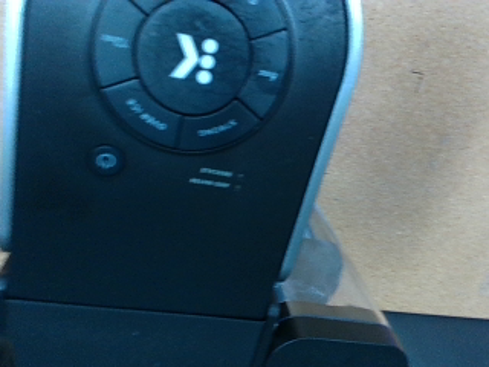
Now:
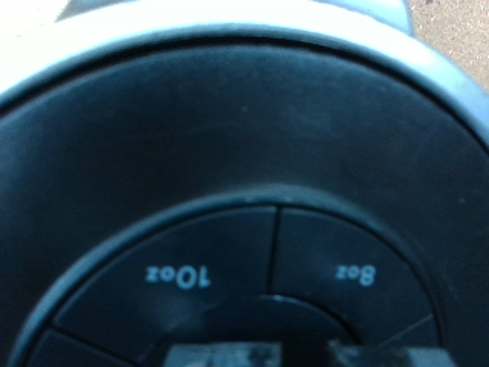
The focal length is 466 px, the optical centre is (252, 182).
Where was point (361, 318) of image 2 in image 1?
[247, 23]
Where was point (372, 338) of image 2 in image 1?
[252, 35]
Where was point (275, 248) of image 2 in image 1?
out of view
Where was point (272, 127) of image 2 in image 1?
out of view
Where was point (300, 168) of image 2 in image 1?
out of view
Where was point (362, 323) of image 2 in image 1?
[248, 26]
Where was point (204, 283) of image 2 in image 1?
out of view
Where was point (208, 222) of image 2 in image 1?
out of view
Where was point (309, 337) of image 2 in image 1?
[222, 26]
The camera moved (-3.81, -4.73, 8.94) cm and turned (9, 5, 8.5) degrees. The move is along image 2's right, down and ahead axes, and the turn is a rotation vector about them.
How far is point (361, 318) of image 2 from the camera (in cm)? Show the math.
Match in image 1: (247, 23)
Lens distortion: small
Without the rotation = (247, 23) rotated by (-9, -5, -8.5) degrees = (190, 106)
Shift in y = 106 - 318 = -212 px
Pixels from centre = 106 - 182 = -76 px
Depth = (focal length × move down - pixels from centre × move ahead) / shift = (466 × (-4.73) - (-76) × 8.94) / (-212) = (-2204.18 - (-679.44)) / (-212) = -1524.74 / (-212) = 7.2 cm
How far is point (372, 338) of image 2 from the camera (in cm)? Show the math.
Match in image 1: (252, 35)
Lens distortion: small
Without the rotation = (252, 35) rotated by (-9, -5, -8.5) degrees = (196, 116)
Shift in y = 116 - 338 = -222 px
Pixels from centre = 116 - 182 = -66 px
Depth = (focal length × move down - pixels from centre × move ahead) / shift = (466 × (-4.73) - (-66) × 8.94) / (-222) = (-2204.18 - (-590.04)) / (-222) = -1614.14 / (-222) = 7.3 cm
